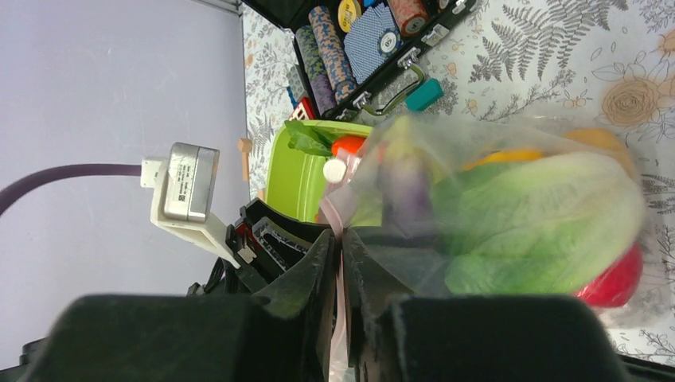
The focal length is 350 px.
1. Distance, please: fingertips to the red apple @ (616, 279). A rough figure will do.
around 254mm
